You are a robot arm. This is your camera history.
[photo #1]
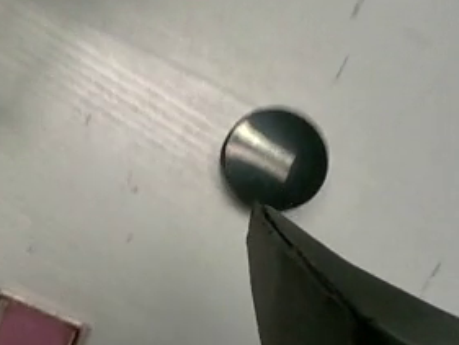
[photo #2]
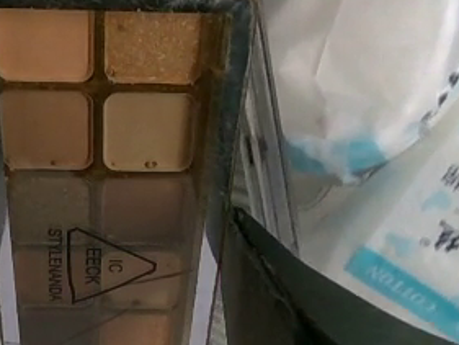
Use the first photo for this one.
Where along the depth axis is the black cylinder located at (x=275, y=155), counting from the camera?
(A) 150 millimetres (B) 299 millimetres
B
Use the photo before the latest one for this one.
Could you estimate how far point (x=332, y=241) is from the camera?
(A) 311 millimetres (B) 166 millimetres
A
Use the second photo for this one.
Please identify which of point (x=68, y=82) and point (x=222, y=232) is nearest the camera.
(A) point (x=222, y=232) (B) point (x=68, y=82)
B
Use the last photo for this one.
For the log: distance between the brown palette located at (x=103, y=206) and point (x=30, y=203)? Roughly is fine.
15 millimetres.
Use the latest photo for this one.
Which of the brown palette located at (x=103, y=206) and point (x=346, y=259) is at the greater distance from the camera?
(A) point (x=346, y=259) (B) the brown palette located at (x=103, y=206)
A
